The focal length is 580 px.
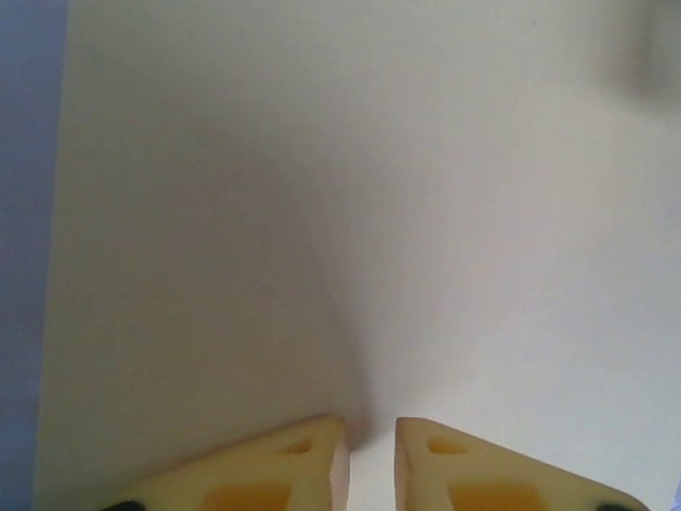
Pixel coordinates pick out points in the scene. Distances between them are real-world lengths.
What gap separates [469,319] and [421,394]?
0.053 ft

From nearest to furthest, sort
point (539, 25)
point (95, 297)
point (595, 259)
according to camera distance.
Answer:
point (95, 297), point (539, 25), point (595, 259)

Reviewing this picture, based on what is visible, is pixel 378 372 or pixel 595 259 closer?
pixel 378 372

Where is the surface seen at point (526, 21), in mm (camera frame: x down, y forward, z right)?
(-39, 93, 31)

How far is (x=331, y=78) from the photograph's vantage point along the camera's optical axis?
0.249 feet

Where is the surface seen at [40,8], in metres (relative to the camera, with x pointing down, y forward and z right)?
(-0.024, 0.056, -0.029)

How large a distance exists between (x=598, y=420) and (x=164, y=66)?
136 mm

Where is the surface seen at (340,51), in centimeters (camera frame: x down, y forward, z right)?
(-2.7, 7.6, 0.0)

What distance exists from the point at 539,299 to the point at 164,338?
7.6 cm

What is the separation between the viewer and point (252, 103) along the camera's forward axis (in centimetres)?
7.1

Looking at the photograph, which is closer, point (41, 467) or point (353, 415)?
point (41, 467)

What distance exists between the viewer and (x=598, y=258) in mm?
126

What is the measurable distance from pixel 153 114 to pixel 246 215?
0.68 inches

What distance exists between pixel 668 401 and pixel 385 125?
0.143m

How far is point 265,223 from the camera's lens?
77 millimetres

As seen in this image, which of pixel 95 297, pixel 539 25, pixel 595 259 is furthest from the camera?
pixel 595 259

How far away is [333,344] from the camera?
0.294 ft

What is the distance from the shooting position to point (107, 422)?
0.239 feet

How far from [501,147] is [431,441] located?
5.0 cm

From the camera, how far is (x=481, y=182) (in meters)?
0.097

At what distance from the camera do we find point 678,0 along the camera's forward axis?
116mm

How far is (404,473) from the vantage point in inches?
3.16

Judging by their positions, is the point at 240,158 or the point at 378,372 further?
the point at 378,372
